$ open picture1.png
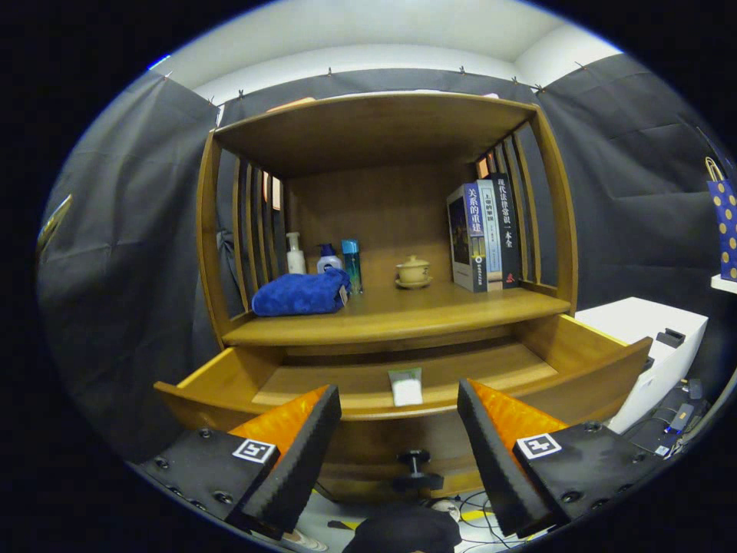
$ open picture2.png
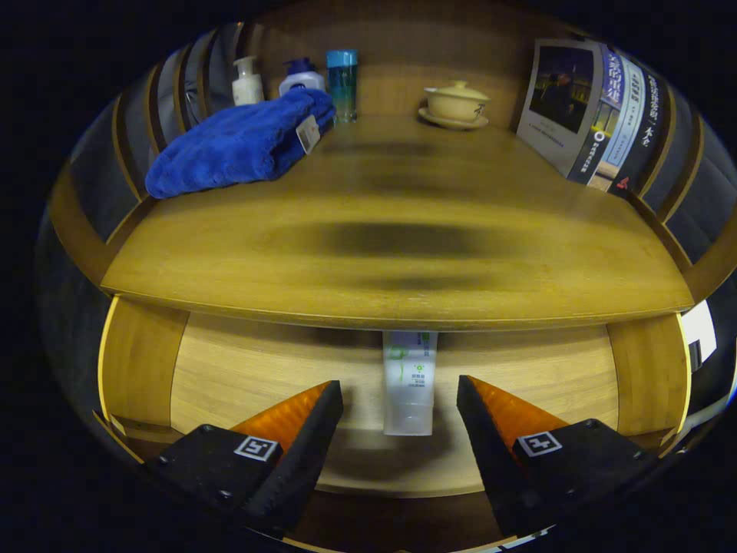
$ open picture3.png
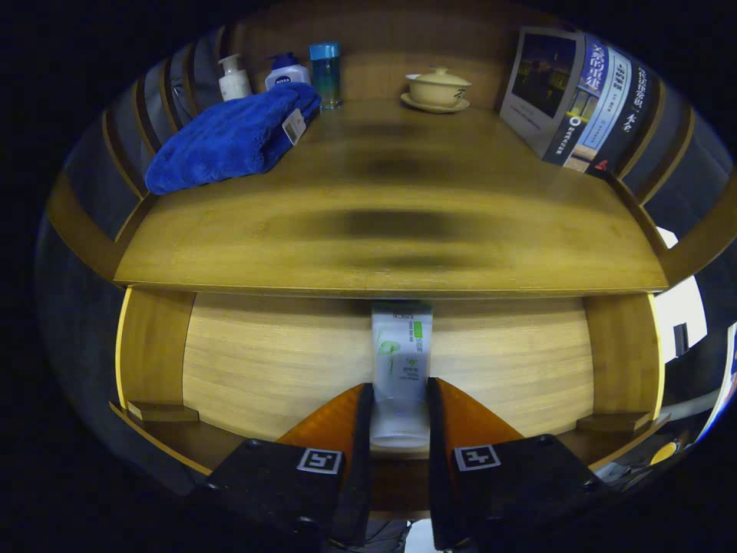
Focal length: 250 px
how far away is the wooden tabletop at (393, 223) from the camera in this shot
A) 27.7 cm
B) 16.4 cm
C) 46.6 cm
B
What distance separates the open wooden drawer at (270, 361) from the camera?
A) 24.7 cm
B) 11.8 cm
A
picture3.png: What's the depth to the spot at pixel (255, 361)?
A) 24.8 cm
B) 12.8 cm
A
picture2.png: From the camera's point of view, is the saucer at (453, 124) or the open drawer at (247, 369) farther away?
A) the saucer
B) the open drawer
A
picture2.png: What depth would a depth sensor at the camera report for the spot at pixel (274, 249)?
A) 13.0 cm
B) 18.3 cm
A
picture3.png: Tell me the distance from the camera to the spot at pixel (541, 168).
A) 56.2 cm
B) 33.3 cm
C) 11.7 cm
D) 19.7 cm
D
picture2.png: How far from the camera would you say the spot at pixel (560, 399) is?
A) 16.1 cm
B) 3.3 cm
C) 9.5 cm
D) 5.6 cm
A
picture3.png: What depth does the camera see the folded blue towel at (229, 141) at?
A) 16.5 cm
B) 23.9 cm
A
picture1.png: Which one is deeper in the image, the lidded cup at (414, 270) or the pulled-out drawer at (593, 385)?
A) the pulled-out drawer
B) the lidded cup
B
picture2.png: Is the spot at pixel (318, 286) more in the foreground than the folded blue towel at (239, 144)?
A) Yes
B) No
A
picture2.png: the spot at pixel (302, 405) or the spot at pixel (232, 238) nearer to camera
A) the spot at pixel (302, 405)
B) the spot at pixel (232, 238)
A
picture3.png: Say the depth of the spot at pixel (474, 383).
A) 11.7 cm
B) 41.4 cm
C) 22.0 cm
C
